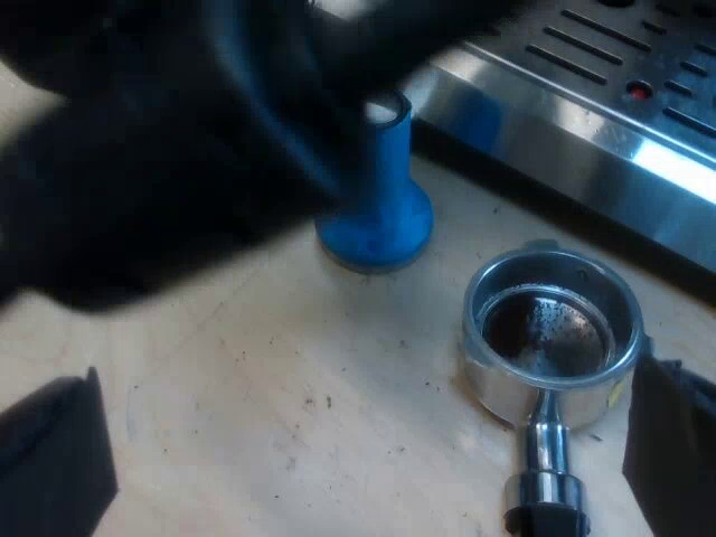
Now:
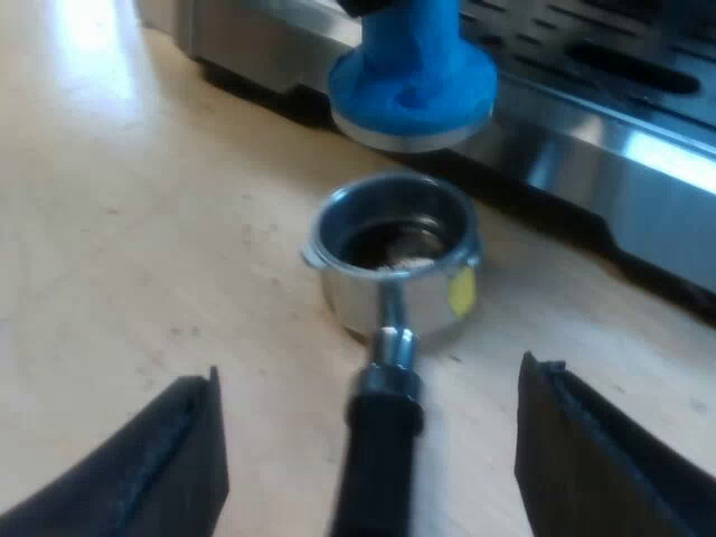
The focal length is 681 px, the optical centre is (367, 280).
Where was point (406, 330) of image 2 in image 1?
[559, 426]
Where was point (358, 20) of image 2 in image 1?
[491, 55]
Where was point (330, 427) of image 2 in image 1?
[478, 517]
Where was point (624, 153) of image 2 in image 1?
out of view
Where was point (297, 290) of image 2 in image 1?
[427, 354]
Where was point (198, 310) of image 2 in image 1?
[330, 375]
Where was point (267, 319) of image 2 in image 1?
[401, 388]
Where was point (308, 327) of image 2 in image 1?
[443, 398]
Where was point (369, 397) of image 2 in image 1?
[533, 509]
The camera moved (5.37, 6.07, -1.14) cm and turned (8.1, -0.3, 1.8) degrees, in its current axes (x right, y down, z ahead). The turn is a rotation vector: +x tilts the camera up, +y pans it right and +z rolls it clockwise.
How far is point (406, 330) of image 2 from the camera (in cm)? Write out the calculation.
In image 1: (559, 426)
Lens distortion: small
With the camera's turn undone = (559, 426) rotated by (-8.1, 0.3, -1.8) degrees = (577, 524)
Parallax in y = 524 − 330 = 194 px
Pixels from centre = 524 − 280 = 244 px
Depth = (focal length × move down − pixels from centre × move ahead) / parallax = (681 × 6.07 − 244 × (-1.14)) / 194 = (4133.67 − (-278.16)) / 194 = 4411.83 / 194 = 22.7 cm
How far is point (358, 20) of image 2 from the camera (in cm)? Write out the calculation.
In image 1: (491, 55)
Lens distortion: small
With the camera's turn undone = (491, 55) rotated by (-8.1, 0.3, -1.8) degrees = (485, 154)
Parallax in y = 154 − 20 = 134 px
Pixels from centre = 154 − 280 = -126 px
Depth = (focal length × move down − pixels from centre × move ahead) / parallax = (681 × 6.07 − (-126) × (-1.14)) / 134 = (4133.67 − 143.64) / 134 = 3990.03 / 134 = 29.8 cm
